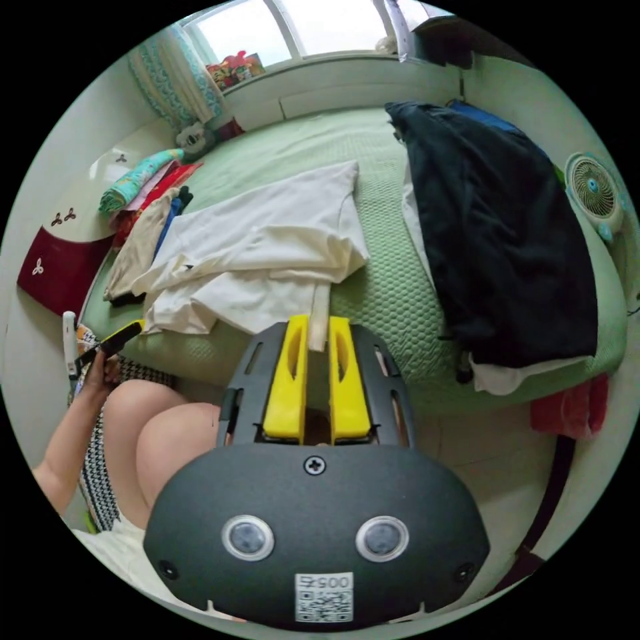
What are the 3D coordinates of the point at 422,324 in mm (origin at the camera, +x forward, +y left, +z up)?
(152, -90, -1)

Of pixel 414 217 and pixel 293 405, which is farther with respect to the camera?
pixel 414 217

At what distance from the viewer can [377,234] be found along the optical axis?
0.19 metres

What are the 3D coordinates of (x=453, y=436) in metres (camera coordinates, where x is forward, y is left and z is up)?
(0.421, -0.405, -0.345)

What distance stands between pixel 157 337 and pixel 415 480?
37.1 centimetres

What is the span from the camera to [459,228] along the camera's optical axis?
10.6 centimetres

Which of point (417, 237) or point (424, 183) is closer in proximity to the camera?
point (424, 183)

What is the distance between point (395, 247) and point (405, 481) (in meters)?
0.19

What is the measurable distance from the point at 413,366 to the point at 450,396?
54 mm

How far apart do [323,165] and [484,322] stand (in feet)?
1.22

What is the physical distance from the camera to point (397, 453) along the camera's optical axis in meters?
0.05

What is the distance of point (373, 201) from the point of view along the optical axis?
20.6 centimetres

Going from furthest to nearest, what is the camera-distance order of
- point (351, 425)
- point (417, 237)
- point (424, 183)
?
point (417, 237), point (424, 183), point (351, 425)

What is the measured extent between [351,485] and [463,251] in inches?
5.98

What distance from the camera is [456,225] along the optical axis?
109 mm

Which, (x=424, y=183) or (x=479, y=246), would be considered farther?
(x=424, y=183)

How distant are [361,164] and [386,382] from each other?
35.5 centimetres

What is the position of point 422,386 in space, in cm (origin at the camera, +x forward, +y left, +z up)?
(15.3, -9.5, -5.8)

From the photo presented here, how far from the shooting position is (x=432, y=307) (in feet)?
0.50

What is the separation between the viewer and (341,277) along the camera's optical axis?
16.8 cm

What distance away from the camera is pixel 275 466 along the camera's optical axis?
0.04m

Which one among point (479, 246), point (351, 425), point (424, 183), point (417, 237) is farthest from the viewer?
point (417, 237)

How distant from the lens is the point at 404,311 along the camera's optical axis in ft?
0.52
